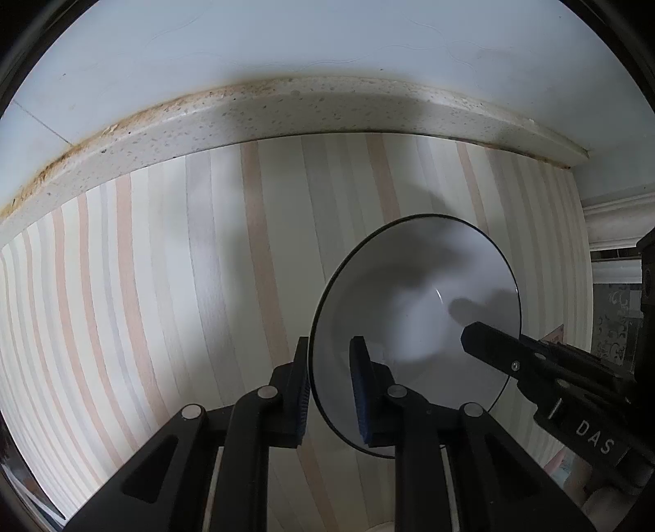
The striped mat at pixel 164,287: less than 60 mm from camera? Format: JSON
Answer:
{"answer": false}
The speckled counter ledge at pixel 287,111: less than 250 mm from camera? Format: JSON
Answer:
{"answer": true}
The white bowl at pixel 414,311: less than 200 mm from camera? Format: JSON
Answer:
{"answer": true}
The spot at pixel 208,277: less than 200 mm from camera? Format: JSON
Answer:
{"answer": true}
The spot at pixel 210,167: less than 240 mm from camera? Format: JSON
Answer:
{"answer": true}
